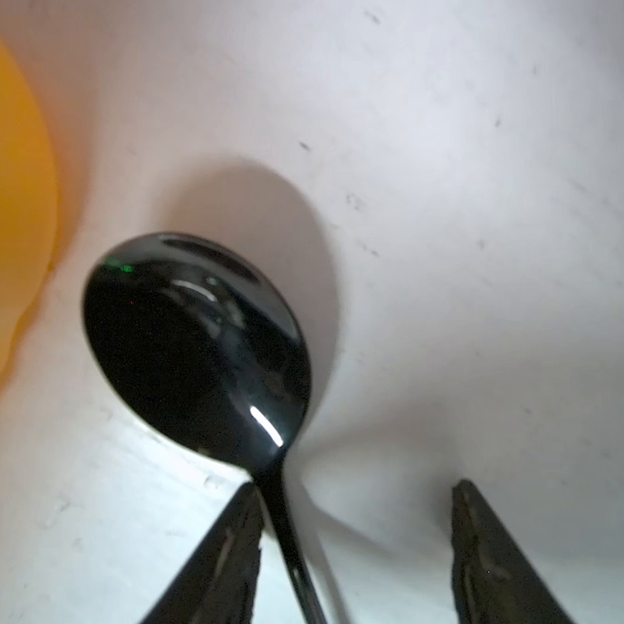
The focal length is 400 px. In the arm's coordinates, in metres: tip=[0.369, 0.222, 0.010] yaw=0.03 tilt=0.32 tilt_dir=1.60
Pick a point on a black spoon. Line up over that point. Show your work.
Black spoon: at (193, 331)
Spot straight below the gripper: (350, 503)
Gap right in the image ≈ -0.030 m
Gap up in the image ≈ 0.043 m
Image right, in the arm's axes = (cos(yaw), sin(yaw)) = (cos(0.03), sin(0.03)) = (1.000, 0.030)
Image up, in the arm's axes = (-sin(yaw), cos(yaw)) = (-0.030, 1.000)
Move = gap right * image right + gap up * image up = -0.030 * (1.000, 0.030) + 0.043 * (-0.030, 1.000) = (-0.031, 0.042) m
Target = tip + move = (0.369, 0.222) + (-0.031, 0.042) = (0.338, 0.264) m
Distance to move = sqrt((-0.031)^2 + 0.042^2) = 0.052 m
Already lined up (within 0.02 m)? 0.052 >= 0.02, so no
